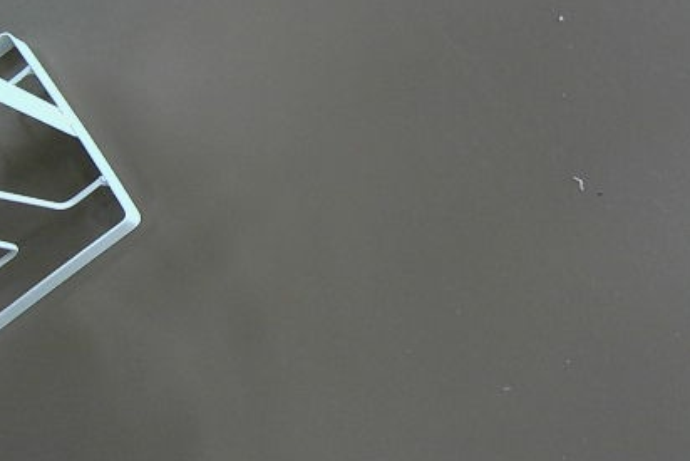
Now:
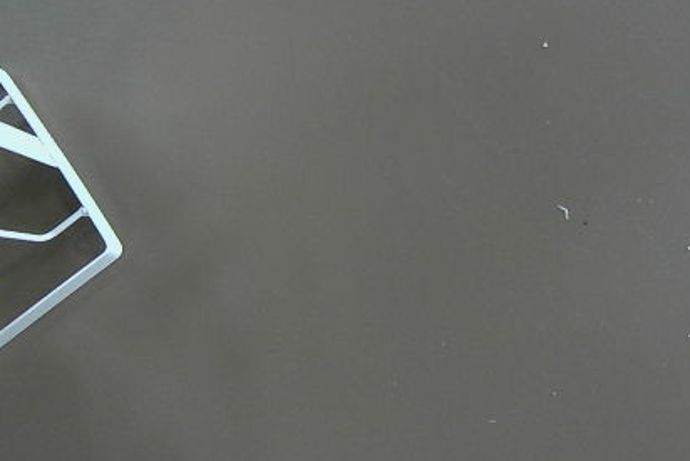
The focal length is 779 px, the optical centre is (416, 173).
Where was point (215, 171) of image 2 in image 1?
[232, 142]
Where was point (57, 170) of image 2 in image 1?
[77, 139]
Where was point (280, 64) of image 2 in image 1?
[297, 37]
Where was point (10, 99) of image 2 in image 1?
[31, 70]
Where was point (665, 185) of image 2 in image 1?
[679, 157]
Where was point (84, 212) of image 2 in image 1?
[103, 181]
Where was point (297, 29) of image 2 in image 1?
[314, 2]
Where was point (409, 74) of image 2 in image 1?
[425, 47]
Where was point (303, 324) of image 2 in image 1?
[320, 292]
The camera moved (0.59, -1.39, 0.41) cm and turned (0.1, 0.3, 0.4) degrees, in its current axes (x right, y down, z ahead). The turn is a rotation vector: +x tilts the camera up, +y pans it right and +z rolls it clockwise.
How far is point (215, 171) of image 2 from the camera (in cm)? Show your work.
Same point in image 1: (232, 142)
Lens distortion: small
Corrected for the turn = (232, 142) rotated by (-0.1, -0.3, -0.4) degrees = (227, 145)
Shift in y = 145 - 171 = -26 px
Pixels from centre = 145 - 173 = -28 px
Depth = (focal length × move down - pixels from centre × move ahead) / shift = (779 × (-1.39) - (-28) × 0.41) / (-26) = (-1082.81 - (-11.48)) / (-26) = -1071.33 / (-26) = 41.2 cm
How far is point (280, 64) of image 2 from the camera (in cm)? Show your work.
Same point in image 1: (297, 37)
Lens distortion: small
Corrected for the turn = (297, 37) rotated by (-0.1, -0.3, -0.4) degrees = (292, 39)
Shift in y = 39 - 64 = -25 px
Pixels from centre = 39 - 173 = -134 px
Depth = (focal length × move down - pixels from centre × move ahead) / shift = (779 × (-1.39) - (-134) × 0.41) / (-25) = (-1082.81 - (-54.94)) / (-25) = -1027.87 / (-25) = 41.1 cm
